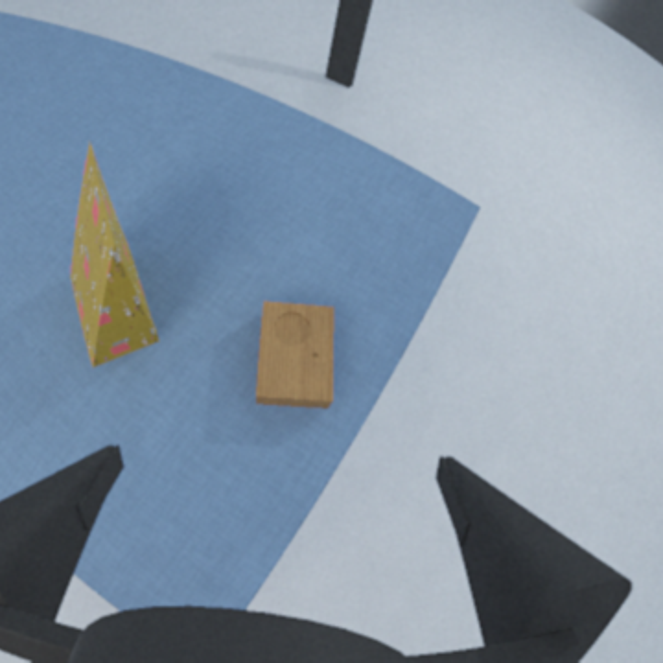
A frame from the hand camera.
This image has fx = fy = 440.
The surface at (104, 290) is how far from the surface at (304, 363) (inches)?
Approximately 7 inches.
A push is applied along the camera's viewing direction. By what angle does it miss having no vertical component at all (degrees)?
Approximately 64°.
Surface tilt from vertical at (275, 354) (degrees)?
Approximately 89°.
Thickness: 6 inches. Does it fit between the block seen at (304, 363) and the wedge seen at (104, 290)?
Nope.
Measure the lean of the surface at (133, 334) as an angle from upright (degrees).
Approximately 0°.
